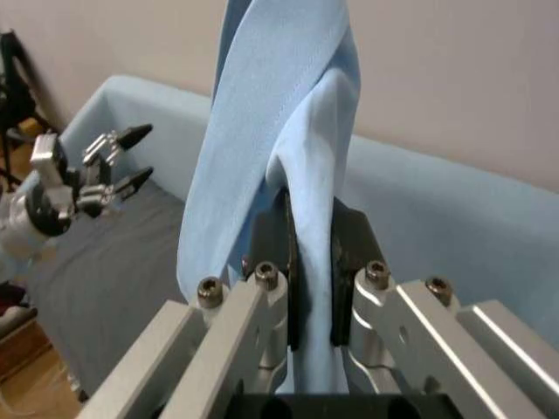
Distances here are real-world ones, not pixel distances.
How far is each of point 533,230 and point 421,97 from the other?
0.30 meters

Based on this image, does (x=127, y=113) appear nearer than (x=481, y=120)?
No

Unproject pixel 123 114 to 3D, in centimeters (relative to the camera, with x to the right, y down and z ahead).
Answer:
(-74.6, -34.6, 138.2)

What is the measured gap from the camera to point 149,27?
1162 mm

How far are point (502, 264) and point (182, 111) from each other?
1.05 metres

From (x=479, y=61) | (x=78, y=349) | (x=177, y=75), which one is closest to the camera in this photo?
(x=479, y=61)

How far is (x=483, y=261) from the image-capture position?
0.60m

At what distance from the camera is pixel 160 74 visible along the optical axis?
4.156ft

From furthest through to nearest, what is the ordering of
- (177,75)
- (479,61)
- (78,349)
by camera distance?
(177,75), (78,349), (479,61)

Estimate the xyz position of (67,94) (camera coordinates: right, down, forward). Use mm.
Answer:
(-1569, -645, 2122)

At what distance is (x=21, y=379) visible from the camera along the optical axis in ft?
4.06

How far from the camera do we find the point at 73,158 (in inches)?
53.31

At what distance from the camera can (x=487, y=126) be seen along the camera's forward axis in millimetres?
607

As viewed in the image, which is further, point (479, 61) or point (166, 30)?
point (166, 30)

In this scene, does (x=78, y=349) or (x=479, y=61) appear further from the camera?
(x=78, y=349)

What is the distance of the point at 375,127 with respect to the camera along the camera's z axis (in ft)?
2.52

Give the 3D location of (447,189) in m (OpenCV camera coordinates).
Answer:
(0.379, -0.032, 0.625)

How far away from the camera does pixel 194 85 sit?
115.3 centimetres

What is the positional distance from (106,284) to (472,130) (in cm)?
113.2

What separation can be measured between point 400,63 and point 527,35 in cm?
22.2

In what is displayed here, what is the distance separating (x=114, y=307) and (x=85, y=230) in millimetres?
421

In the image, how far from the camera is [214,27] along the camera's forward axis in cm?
94.8

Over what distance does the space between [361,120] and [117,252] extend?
940 mm
